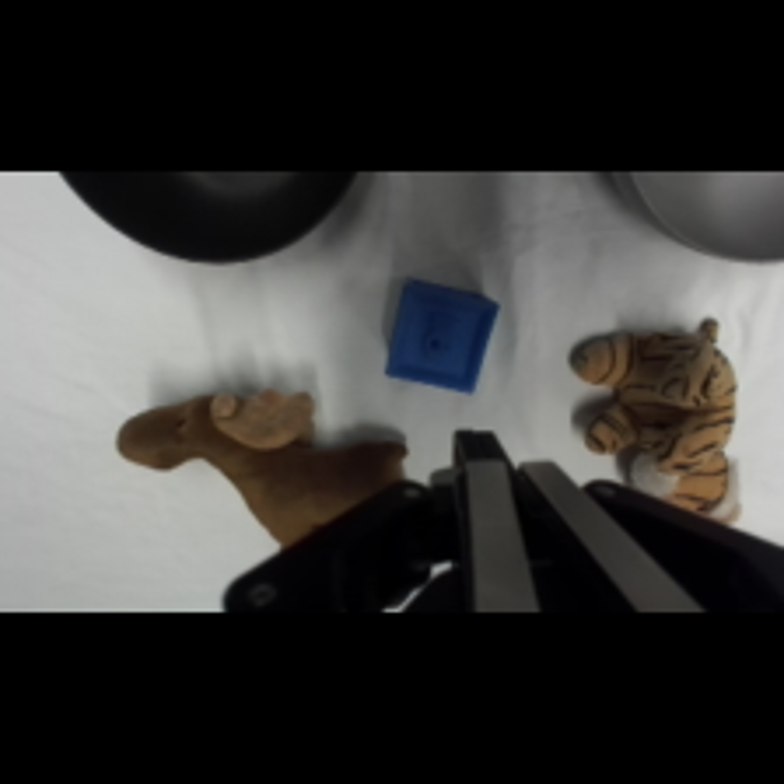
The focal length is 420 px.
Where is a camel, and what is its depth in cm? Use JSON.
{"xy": [264, 446], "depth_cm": 26.3}
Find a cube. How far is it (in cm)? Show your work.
Position in the image: (439, 334)
Edges: (392, 326), (485, 345)
Apparent size = √((485 - 392)² + (345 - 326)²) = 95 px
Actual size ≈ 5.6 cm
Depth = focal length · actual size / apparent size = 420 · 5.6 / 95 = 24.8 cm
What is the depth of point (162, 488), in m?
0.34
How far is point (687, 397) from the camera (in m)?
0.23
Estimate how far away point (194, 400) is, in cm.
28.2
